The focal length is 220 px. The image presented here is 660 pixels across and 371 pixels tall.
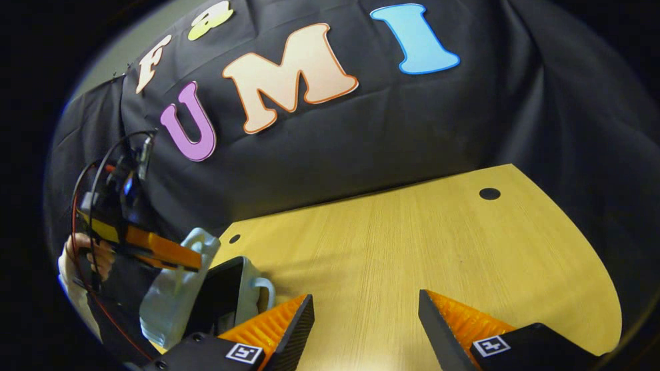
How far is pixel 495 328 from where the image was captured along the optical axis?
0.199ft

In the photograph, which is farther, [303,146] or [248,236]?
[248,236]

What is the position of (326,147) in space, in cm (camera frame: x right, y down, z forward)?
(-1.2, -12.0, 59.0)

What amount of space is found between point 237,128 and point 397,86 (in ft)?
1.580

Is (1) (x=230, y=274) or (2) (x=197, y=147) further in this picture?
(2) (x=197, y=147)

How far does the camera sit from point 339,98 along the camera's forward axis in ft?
1.714

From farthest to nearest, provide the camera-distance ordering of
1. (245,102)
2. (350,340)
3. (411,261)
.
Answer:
1. (245,102)
2. (411,261)
3. (350,340)

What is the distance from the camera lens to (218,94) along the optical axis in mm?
565

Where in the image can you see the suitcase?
(169, 294)

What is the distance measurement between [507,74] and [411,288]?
69.4cm

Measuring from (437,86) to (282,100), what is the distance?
0.418 m

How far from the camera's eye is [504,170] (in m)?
0.480

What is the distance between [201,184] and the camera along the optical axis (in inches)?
28.66

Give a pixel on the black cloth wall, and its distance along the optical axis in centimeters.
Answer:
(363, 134), 55.5 centimeters

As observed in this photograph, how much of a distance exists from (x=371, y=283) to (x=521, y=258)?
281 mm

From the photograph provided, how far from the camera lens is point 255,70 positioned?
0.521 meters

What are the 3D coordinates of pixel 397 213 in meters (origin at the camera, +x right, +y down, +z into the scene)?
(0.164, 0.077, 0.502)

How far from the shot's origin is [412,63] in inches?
17.36

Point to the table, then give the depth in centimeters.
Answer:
[442, 240], 36.4 centimeters

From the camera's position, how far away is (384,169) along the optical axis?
1.934 ft
